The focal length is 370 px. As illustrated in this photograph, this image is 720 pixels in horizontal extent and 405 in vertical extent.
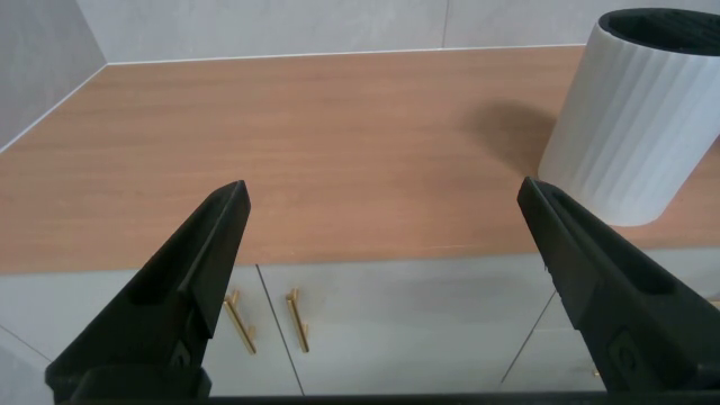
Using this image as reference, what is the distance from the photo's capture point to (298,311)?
499mm

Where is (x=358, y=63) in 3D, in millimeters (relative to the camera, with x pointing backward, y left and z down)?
(-796, -2, -310)

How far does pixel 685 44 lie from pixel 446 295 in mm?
371

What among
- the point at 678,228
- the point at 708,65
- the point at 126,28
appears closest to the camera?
the point at 708,65

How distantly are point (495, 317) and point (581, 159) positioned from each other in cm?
27.7

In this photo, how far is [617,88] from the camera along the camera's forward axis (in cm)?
34.3

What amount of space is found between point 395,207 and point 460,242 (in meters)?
0.093

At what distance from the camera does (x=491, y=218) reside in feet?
1.461

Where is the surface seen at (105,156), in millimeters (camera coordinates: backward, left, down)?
(-565, 393, -76)

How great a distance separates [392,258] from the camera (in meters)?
0.410

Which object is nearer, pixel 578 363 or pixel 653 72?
pixel 653 72

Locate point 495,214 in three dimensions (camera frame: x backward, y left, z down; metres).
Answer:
(-0.451, -0.171, 0.011)

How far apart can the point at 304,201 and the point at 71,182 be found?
0.349 m

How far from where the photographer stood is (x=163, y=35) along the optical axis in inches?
31.39

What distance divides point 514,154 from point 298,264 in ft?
1.166

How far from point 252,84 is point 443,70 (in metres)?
0.394

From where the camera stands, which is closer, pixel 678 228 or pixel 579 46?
pixel 678 228

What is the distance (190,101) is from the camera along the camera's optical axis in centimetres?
68.5

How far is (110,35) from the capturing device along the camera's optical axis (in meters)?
0.791

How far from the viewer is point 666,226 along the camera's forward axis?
17.03 inches

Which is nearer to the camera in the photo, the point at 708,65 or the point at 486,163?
the point at 708,65

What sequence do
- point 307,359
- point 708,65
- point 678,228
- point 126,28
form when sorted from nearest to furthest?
1. point 708,65
2. point 678,228
3. point 307,359
4. point 126,28

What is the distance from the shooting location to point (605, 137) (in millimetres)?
370
